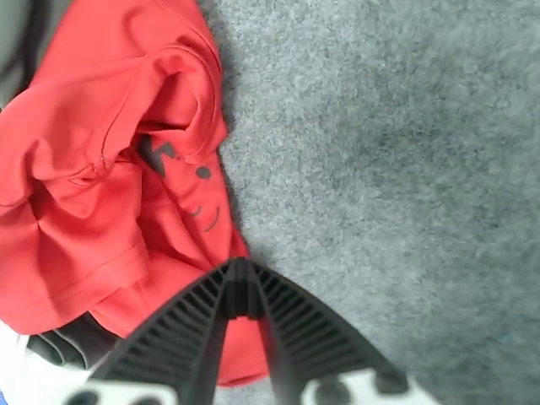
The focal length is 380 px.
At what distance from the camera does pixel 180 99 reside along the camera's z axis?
0.222m

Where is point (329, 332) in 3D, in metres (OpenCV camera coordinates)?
(0.015, 0.031, 0.093)

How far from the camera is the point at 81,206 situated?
21.7 cm

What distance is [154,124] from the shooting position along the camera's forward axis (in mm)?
224

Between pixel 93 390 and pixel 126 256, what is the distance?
137mm

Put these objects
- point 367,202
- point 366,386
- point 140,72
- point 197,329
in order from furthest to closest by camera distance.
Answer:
point 367,202 → point 140,72 → point 197,329 → point 366,386

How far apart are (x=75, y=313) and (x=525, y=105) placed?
0.278 meters

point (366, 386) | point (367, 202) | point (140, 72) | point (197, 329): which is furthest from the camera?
point (367, 202)

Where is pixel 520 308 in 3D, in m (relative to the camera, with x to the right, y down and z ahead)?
(0.141, 0.059, 0.213)

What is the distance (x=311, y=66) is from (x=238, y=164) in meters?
0.077

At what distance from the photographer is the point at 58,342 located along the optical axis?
225 millimetres

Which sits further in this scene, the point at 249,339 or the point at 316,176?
the point at 316,176

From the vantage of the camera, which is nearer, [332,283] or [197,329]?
[197,329]

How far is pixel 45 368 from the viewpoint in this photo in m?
0.227

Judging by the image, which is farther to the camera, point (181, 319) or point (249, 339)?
point (249, 339)

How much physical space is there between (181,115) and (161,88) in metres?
0.019

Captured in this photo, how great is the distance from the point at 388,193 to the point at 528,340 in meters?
0.110

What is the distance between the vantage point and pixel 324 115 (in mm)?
238

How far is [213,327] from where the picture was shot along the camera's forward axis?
0.099m

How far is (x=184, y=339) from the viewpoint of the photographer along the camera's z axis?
0.091 m

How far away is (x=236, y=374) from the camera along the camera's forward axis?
0.735ft

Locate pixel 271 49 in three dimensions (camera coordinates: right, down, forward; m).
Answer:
(0.002, -0.099, 0.245)

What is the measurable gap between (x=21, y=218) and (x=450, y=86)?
248 mm
